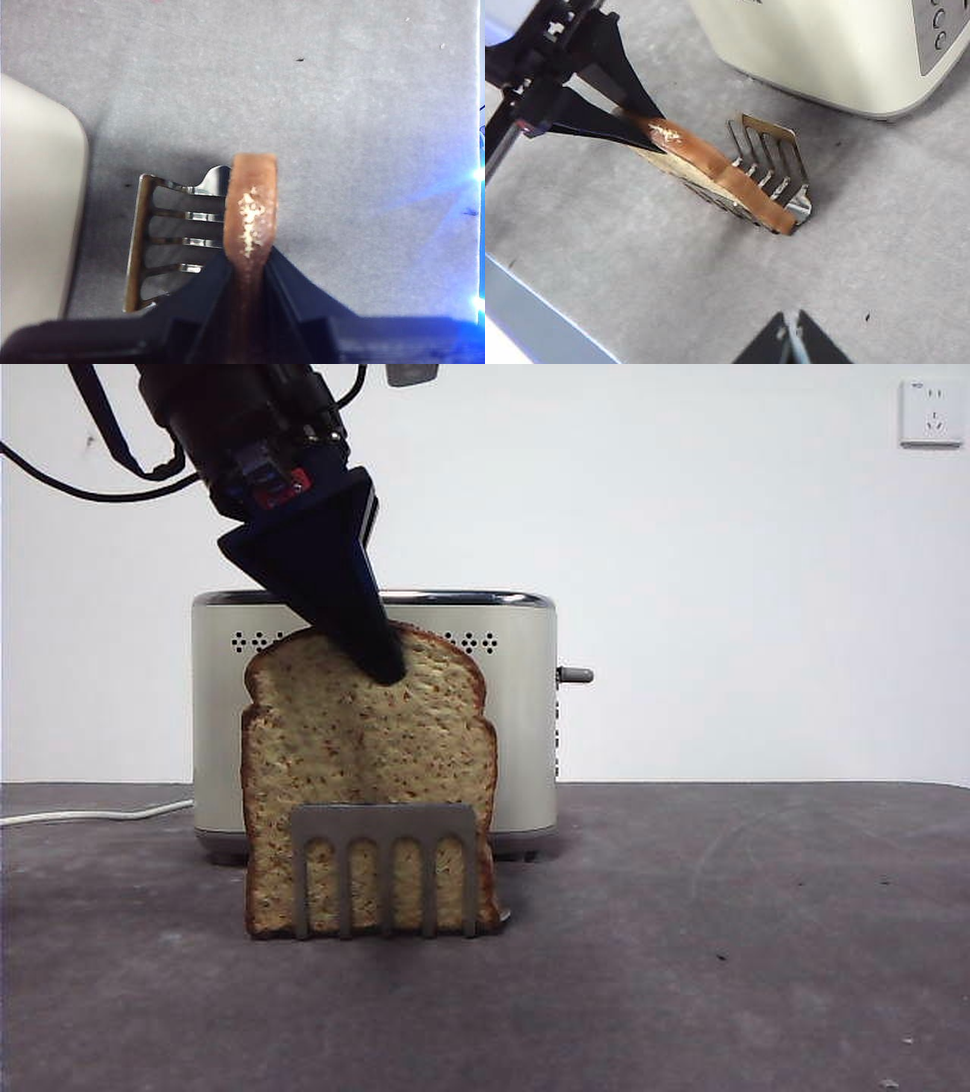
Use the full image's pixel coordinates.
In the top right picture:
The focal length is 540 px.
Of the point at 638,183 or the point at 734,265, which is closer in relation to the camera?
the point at 734,265

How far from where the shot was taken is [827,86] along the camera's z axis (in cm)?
45.8

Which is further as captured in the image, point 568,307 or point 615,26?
point 568,307

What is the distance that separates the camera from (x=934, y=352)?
1.111 ft

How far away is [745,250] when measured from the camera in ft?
1.458

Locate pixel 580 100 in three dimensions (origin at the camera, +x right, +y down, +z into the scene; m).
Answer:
(-0.087, -0.049, 0.342)

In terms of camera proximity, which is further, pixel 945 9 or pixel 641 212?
pixel 641 212

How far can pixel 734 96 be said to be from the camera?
1.816ft

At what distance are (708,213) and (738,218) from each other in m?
0.030

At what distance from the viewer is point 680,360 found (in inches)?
16.11

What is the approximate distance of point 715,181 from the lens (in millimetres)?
357

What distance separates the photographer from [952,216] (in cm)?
38.9

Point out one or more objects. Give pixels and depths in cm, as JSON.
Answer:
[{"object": "slice", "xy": [716, 170], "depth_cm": 35.3}, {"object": "toaster", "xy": [818, 22], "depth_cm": 39.8}]

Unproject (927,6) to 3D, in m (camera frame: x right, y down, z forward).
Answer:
(0.141, -0.125, 0.378)

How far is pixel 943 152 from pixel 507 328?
0.413 m

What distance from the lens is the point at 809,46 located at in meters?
0.429

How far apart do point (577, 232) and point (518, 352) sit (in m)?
0.117

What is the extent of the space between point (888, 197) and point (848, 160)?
0.179 feet
